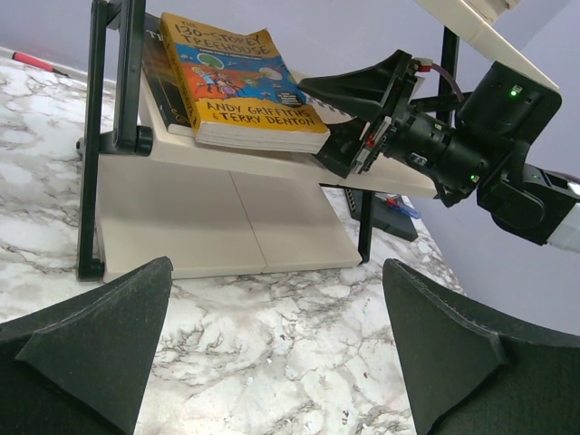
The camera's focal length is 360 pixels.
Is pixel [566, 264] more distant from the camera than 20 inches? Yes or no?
Yes
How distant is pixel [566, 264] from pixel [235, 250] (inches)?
Around 28.4 inches.
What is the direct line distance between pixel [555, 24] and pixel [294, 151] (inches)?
It's about 35.5 inches.
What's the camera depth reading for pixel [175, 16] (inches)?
It's roughly 15.4 inches from the lens.
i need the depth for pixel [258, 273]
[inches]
I'd estimate 22.1 inches.
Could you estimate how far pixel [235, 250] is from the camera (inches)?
The depth is 21.4 inches.
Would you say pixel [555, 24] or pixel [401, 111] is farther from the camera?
Looks like pixel [555, 24].
